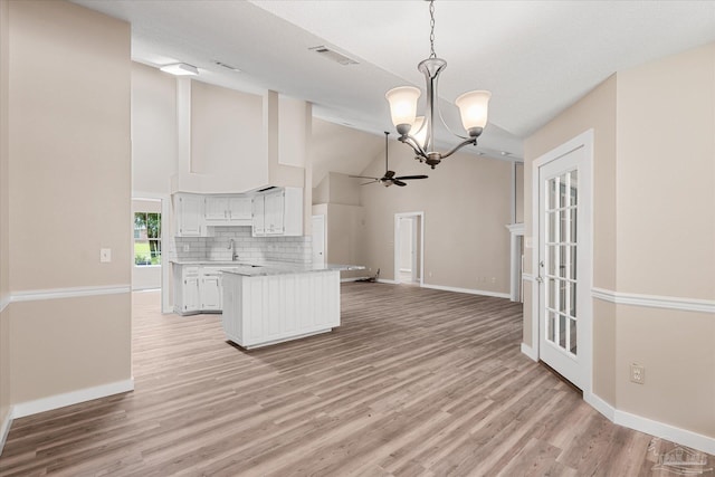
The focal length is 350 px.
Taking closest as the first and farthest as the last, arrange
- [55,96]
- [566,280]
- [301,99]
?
1. [55,96]
2. [566,280]
3. [301,99]

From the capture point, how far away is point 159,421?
248 cm

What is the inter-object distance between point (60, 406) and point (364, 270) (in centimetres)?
891

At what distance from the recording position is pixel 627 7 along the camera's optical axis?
1827 millimetres

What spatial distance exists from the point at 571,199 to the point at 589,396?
168cm

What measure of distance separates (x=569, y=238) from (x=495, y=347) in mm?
1705

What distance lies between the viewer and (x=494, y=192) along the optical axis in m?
8.27

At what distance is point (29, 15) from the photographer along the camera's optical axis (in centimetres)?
257

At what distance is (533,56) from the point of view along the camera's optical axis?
240cm

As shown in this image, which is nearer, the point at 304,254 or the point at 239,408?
the point at 239,408

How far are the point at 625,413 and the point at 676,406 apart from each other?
0.99 feet

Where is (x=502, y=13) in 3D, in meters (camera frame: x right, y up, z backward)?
(0.83, 1.29, -2.01)

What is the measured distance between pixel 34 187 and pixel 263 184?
10.0ft

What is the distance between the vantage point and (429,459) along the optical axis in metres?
2.08

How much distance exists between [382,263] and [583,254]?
320 inches

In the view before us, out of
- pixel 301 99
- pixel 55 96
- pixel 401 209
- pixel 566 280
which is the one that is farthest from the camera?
pixel 401 209

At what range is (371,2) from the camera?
2.04m

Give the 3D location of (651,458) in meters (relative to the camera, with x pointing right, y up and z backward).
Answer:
(1.77, -1.32, -2.11)

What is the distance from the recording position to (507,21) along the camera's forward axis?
2.07 m

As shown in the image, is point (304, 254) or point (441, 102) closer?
point (441, 102)

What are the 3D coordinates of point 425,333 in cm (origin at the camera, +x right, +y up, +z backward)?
(94, -132, -489)

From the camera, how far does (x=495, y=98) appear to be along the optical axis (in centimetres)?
317

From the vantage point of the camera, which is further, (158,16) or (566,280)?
(566,280)
